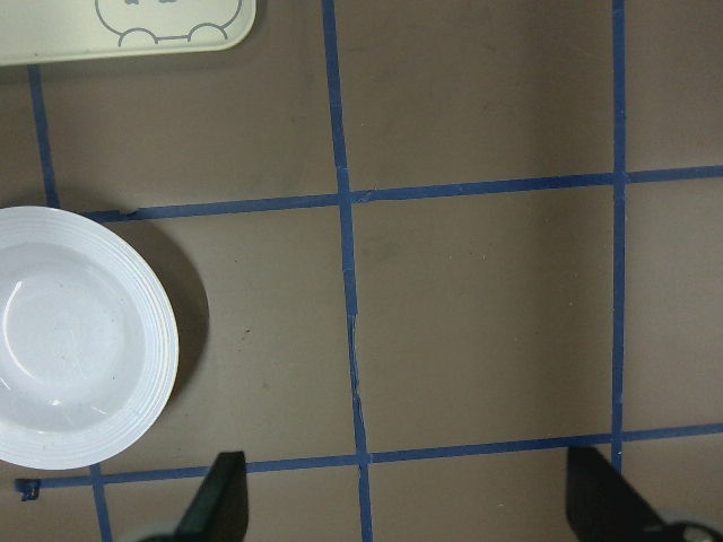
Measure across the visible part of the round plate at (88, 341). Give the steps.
Physical size ≈ 21.0 cm
Opposite edges: (89, 219), (89, 464)
Apparent size = 464 - 219 = 245 px
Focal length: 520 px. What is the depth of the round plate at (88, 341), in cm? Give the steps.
Distance from the camera = focal length × physical size / apparent size = 520 × 21.0 / 245 = 44.6 cm
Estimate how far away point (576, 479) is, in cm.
13.9
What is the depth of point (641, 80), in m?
0.44
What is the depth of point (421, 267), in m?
0.46
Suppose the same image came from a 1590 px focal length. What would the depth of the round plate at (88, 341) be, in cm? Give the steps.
Distance from the camera = focal length × physical size / apparent size = 1590 × 21.0 / 245 = 136.3 cm
